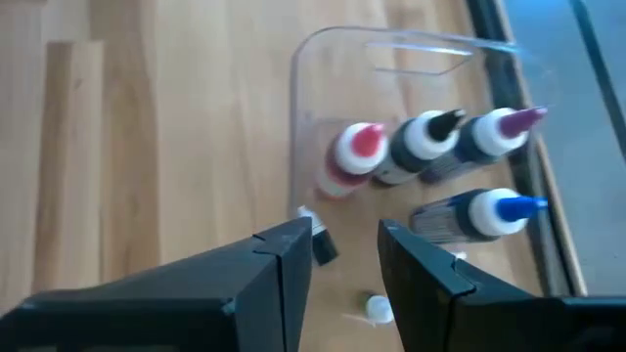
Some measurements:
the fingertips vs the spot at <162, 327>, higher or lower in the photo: higher
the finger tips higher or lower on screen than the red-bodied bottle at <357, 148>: lower
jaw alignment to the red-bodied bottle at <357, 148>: 1.1 centimetres to the right and 0.7 centimetres up
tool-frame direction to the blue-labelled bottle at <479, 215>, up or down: down
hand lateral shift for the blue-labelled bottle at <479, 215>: 8.6 centimetres to the right
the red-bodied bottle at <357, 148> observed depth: 18.2 centimetres
